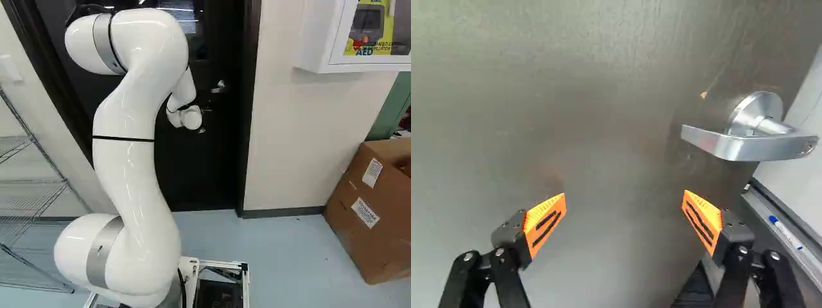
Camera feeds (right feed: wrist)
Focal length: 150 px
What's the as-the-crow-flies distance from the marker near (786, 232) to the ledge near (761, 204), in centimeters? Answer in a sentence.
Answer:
It's about 12.7 cm.
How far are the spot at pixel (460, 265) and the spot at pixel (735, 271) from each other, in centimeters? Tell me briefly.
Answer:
Around 17.1 cm, point to point.
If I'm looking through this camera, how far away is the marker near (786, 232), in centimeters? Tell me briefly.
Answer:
46.1 cm or so.
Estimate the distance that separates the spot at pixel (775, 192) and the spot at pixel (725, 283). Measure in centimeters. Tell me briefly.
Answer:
Approximately 68.6 cm.
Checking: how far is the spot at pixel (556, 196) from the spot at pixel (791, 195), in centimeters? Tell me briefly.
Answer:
Close to 71.9 cm.
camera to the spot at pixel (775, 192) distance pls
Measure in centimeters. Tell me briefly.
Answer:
About 54.6 cm from the camera.
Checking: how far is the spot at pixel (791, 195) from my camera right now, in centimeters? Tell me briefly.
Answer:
49.5 cm, roughly.
